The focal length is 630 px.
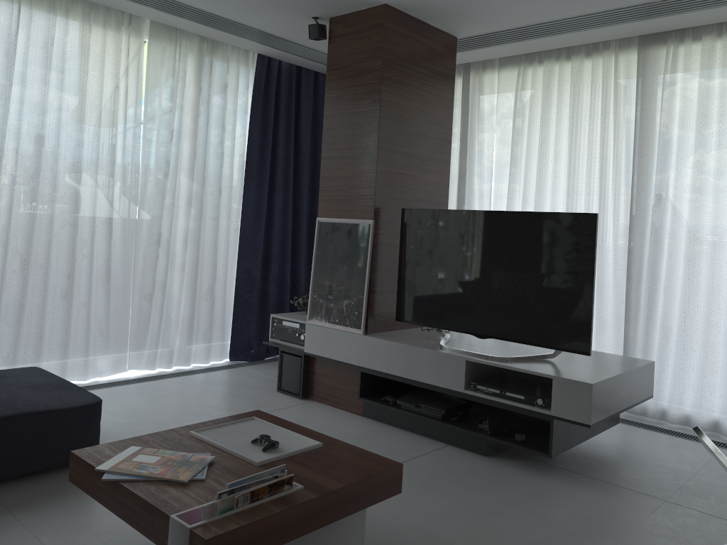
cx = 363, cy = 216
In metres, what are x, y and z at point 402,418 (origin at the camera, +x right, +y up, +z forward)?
(0.22, -1.17, 3.63)

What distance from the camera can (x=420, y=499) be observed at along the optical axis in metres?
2.69

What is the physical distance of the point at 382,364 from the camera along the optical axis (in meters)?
3.68

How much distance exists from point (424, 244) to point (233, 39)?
2.32 m

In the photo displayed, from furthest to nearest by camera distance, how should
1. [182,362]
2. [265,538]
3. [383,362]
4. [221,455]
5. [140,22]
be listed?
[182,362] → [140,22] → [383,362] → [221,455] → [265,538]

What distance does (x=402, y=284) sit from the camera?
3870mm

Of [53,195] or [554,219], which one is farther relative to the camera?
[53,195]

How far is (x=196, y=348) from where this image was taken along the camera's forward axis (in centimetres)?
494

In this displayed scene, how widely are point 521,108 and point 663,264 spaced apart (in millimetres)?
1558

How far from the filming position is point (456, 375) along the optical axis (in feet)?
10.9

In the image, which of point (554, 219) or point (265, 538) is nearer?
point (265, 538)

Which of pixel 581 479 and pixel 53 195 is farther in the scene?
pixel 53 195

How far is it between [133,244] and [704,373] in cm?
389

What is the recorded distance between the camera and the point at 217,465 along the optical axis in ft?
6.79

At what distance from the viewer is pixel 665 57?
13.6ft

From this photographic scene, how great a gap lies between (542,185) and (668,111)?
1.01m

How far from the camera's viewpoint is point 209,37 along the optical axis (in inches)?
190

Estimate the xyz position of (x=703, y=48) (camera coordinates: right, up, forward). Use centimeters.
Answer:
(216, 107, 399)

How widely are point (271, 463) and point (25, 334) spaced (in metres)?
2.62

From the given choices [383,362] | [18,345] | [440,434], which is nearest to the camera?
[440,434]

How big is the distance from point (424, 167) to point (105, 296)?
2.37 m

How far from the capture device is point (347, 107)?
160 inches

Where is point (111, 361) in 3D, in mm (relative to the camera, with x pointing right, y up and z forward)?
(-1763, -1016, 4392)
